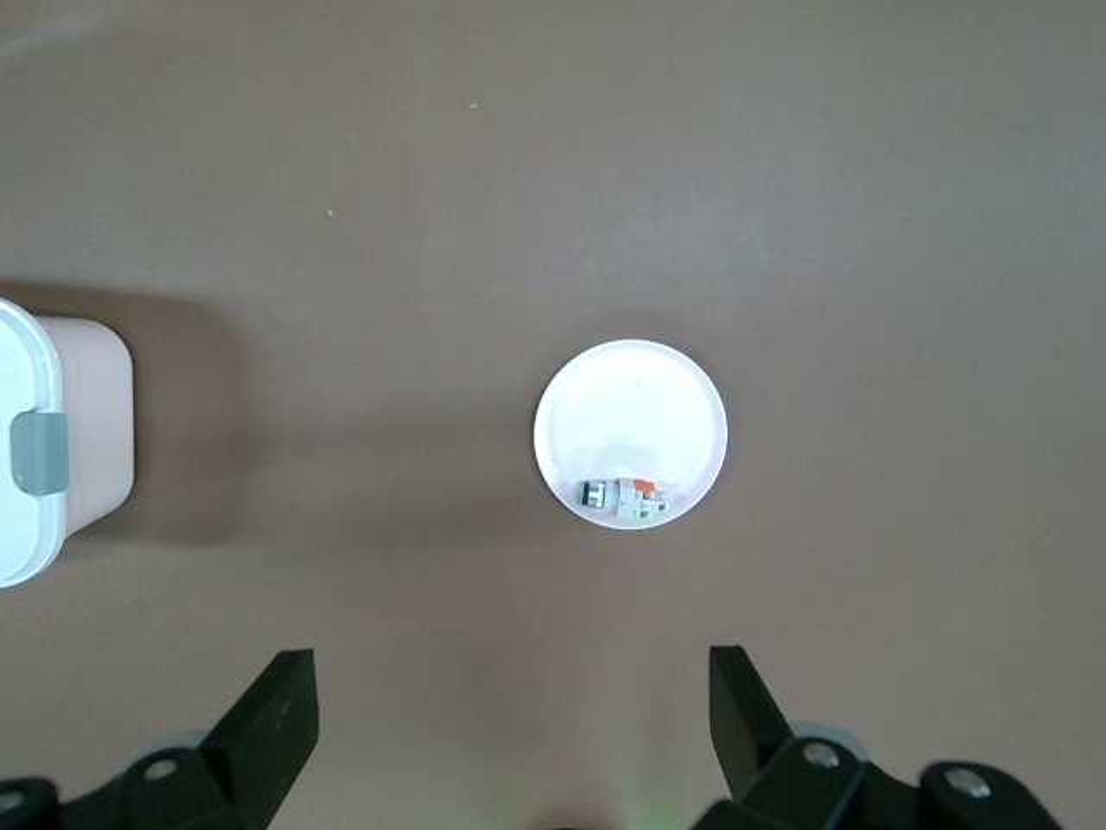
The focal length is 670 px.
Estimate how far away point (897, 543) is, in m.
0.67
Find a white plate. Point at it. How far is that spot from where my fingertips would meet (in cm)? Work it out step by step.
Where the fingertips would meet: at (512, 661), depth: about 16.4 cm
White plate: at (629, 434), depth: about 65.8 cm
Forward = object depth - fingertip depth = 65.8 - 16.4 = 49.4 cm
Right of the fingertips: about 8.2 cm
Down from the fingertips: about -4.3 cm
Total distance = sqrt(forward^2 + right^2 + down^2) = sqrt(49.4^2 + 8.2^2 + (-4.3)^2) = 50.3 cm
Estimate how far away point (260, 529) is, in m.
0.69
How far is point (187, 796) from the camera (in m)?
0.10
